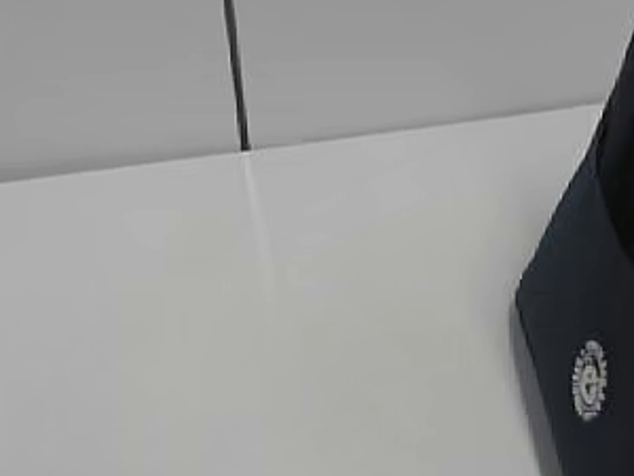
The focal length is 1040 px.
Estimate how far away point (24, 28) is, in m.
0.55
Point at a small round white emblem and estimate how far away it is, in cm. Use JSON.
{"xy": [590, 369], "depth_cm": 40.2}
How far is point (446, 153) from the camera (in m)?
0.62
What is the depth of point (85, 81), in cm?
57.6
